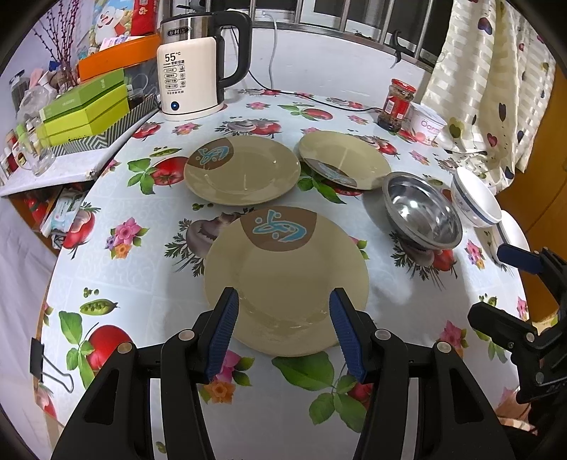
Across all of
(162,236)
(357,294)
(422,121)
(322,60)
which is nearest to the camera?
(357,294)

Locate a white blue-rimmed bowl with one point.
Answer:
(477,202)

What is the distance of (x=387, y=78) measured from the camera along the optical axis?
1.750 ft

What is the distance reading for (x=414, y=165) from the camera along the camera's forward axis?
0.366m

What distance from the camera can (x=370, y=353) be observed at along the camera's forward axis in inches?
2.74

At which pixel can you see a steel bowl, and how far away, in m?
[422, 209], 0.272 m

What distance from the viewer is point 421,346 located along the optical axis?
68 mm

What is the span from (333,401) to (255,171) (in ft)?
0.896

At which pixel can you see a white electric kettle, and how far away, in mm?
[193, 71], 297 mm

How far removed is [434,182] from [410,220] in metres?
0.170

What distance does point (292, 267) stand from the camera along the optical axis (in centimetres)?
20.4

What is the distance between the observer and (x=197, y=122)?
36.5 cm

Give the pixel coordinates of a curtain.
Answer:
(493, 81)

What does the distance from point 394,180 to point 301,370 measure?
0.251m

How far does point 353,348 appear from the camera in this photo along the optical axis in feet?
0.254

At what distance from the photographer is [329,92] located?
607 mm

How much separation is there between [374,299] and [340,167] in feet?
0.643

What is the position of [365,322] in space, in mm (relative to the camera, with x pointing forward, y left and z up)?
(87, -37, -38)

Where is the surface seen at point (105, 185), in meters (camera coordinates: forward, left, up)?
(0.246, 0.269, 0.080)

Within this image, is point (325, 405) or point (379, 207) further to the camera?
point (379, 207)

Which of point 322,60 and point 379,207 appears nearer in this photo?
point 379,207
